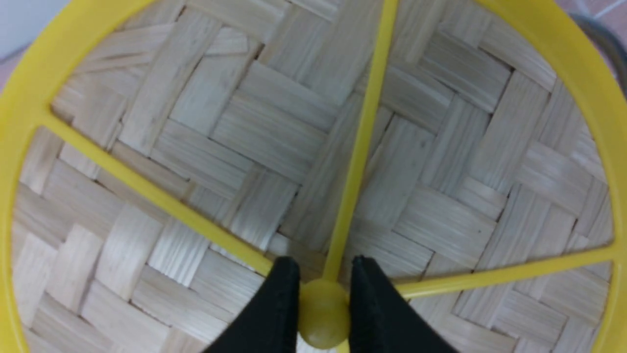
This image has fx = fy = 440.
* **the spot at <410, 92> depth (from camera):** 4.9 in.
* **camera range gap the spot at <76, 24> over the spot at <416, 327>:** 1.5 in.
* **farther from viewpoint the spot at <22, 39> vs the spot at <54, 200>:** The spot at <22, 39>.
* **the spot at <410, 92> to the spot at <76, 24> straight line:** 3.7 in.
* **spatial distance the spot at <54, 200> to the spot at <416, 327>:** 4.0 in.
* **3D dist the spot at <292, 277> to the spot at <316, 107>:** 1.9 in.
